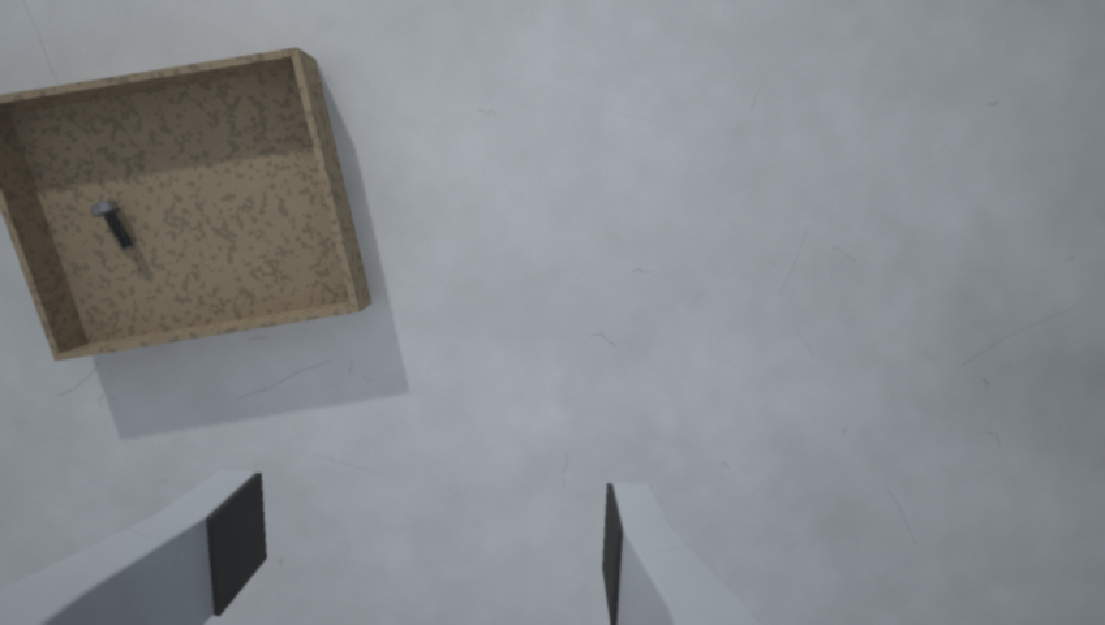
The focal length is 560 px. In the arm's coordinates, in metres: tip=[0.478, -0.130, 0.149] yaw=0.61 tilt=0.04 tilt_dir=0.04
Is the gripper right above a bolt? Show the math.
Bolt: at (114, 222)
Going straight down, the gripper lands at: (481, 367)
Gap right in the picture: about -0.154 m
Gap up in the picture: about 0.065 m
Picture right, in the arm's axes = (cos(yaw), sin(yaw)) = (cos(0.61), sin(0.61)) = (0.820, 0.573)
Picture up, in the arm's axes = (-sin(yaw), cos(yaw)) = (-0.573, 0.820)
Move = gap right * picture right + gap up * picture up = -0.154 * (0.820, 0.573) + 0.065 * (-0.573, 0.820) = (-0.164, -0.035) m
Goal = tip + move = (0.478, -0.130) + (-0.164, -0.035) = (0.314, -0.165) m
Length of the move = sqrt((-0.164)^2 + (-0.035)^2) = 0.168 m
Lined up (within 0.02 m)? 0.168 >= 0.02, so no
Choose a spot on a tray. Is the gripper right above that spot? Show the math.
Tray: at (183, 203)
Going straight down, the gripper lands at: (481, 367)
Gap right in the picture: about -0.128 m
Gap up in the picture: about 0.072 m
Picture right, in the arm's axes = (cos(yaw), sin(yaw)) = (cos(0.61), sin(0.61)) = (0.820, 0.573)
Picture up, in the arm's axes = (-sin(yaw), cos(yaw)) = (-0.573, 0.820)
Move = gap right * picture right + gap up * picture up = -0.128 * (0.820, 0.573) + 0.072 * (-0.573, 0.820) = (-0.146, -0.014) m
Goal = tip + move = (0.478, -0.130) + (-0.146, -0.014) = (0.332, -0.144) m
Length of the move = sqrt((-0.146)^2 + (-0.014)^2) = 0.147 m
Lined up (within 0.02 m)? 0.147 >= 0.02, so no
